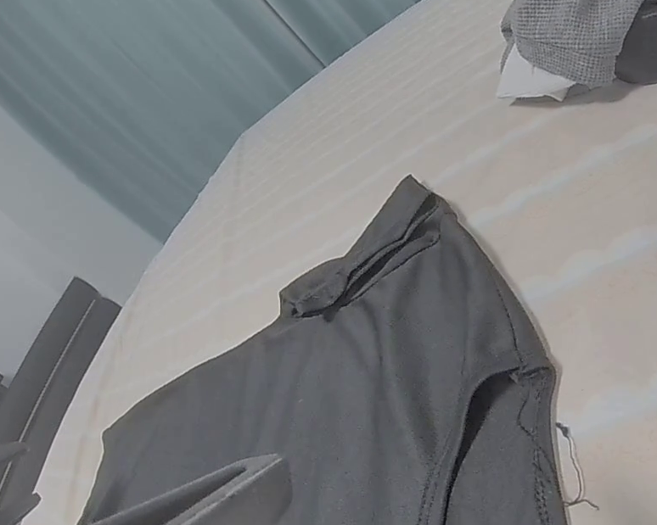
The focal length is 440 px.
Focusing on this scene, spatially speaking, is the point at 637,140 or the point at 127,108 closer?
the point at 637,140

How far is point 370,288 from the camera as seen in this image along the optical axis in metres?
0.322

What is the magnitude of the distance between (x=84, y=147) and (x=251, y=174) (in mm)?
1754

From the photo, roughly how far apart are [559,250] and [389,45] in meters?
0.839

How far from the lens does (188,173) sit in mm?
2248

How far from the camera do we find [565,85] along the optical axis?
0.264m

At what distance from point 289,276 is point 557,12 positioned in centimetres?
34.8

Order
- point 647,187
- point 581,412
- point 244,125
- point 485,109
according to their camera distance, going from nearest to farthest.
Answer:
1. point 581,412
2. point 647,187
3. point 485,109
4. point 244,125

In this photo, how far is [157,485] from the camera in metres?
0.414

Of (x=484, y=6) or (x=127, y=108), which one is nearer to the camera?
(x=484, y=6)

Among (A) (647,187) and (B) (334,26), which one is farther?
(B) (334,26)

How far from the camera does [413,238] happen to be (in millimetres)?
314

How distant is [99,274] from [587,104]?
257.4 centimetres

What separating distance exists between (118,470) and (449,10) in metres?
0.921

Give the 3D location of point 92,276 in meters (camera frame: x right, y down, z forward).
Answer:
(-1.278, 0.083, 2.365)

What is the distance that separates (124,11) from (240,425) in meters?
1.865

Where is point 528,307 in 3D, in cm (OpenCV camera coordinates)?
(10.2, 2.5, 21.0)

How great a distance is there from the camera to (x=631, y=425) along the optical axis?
13.6 cm

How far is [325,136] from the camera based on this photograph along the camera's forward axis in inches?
28.76

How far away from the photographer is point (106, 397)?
2.563 feet

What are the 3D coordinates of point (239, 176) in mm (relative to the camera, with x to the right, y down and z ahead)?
(-217, -201, 1077)

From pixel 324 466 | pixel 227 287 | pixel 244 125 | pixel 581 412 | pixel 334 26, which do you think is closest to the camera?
pixel 581 412

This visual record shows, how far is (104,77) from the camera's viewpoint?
1901 mm
